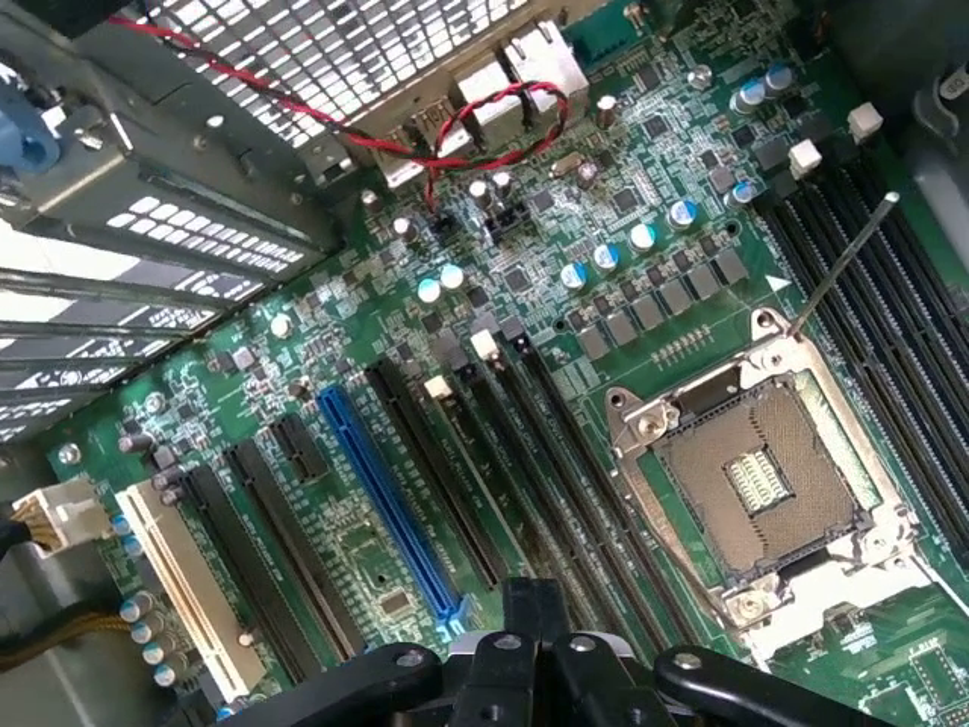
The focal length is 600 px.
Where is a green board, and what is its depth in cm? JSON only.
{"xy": [894, 659], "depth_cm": 20.3}
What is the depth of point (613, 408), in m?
0.208
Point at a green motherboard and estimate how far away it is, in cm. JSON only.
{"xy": [517, 491], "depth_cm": 21.2}
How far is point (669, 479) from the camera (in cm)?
20.8
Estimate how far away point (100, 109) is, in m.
0.109
